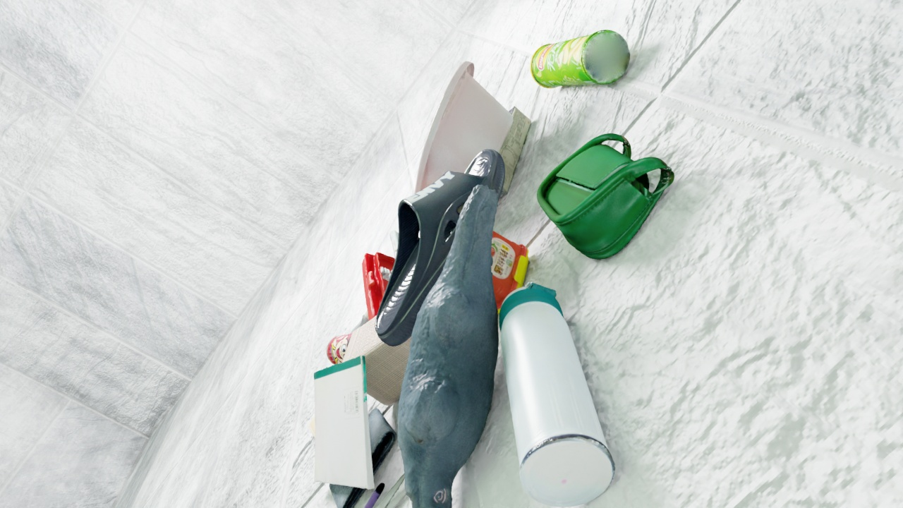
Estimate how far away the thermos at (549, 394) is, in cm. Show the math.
Edge pixels: (508, 295), (578, 506)
Actual span across the view ≈ 18.9 cm
Span in the image = sqrt((578 - 508)^2 + (506 - 295)^2) = 222 px
Focal length ≈ 650 px
Depth = focal length * actual span / span in the image = 650 * 18.9 / 222 = 55.3 cm
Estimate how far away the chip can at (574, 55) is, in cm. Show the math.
Edge pixels: (532, 75), (629, 51)
Actual span across the view ≈ 15.0 cm
Span in the image = sqrt((629 - 532)^2 + (75 - 51)^2) = 100 px
Depth = focal length * actual span / span in the image = 650 * 15.0 / 100 = 97.5 cm
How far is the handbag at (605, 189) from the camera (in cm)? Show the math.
Edge pixels: (659, 158), (582, 254)
Actual span across the view ≈ 12.6 cm
Span in the image = sqrt((659 - 582)^2 + (254 - 158)^2) = 123 px
Depth = focal length * actual span / span in the image = 650 * 12.6 / 123 = 66.6 cm
